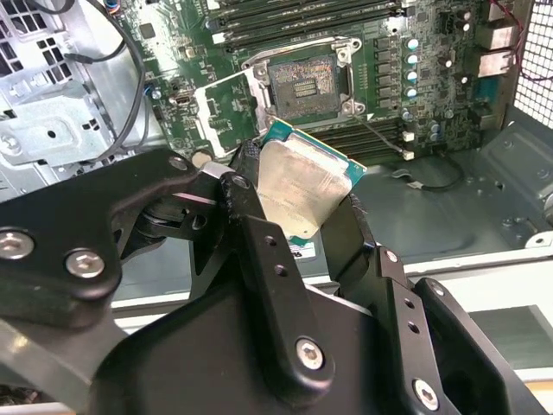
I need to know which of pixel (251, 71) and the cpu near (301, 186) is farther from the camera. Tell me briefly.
Of pixel (251, 71) and the cpu near (301, 186), the more distant from the viewpoint is pixel (251, 71).
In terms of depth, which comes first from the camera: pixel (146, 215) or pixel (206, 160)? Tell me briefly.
Weighing pixel (146, 215) against pixel (206, 160) for camera distance, the nearer is pixel (146, 215).
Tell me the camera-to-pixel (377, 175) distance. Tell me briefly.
Along the camera's viewing axis, pixel (377, 175) is 13.6 inches out.
